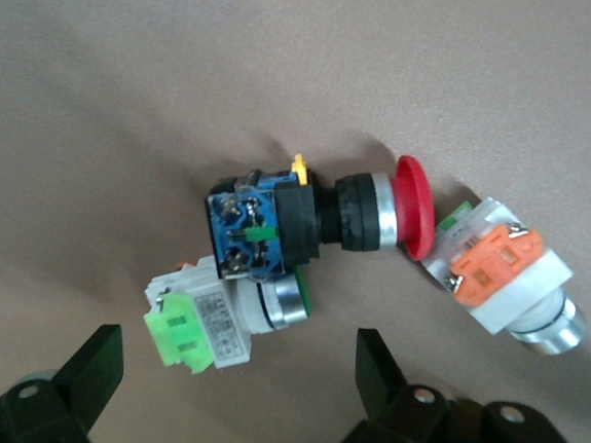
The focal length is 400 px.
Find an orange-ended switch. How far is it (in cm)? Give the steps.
Location: (495, 260)
Edges: (454, 293), (533, 230)
Size in the image = sqrt((533 - 454)**2 + (293 - 230)**2) = 101 px
Physical size ~ 3.5 cm
Depth = focal length * physical size / size in the image = 400 * 3.5 / 101 = 13.9 cm
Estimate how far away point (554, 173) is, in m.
0.160
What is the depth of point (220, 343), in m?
0.154
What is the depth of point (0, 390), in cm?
19.6
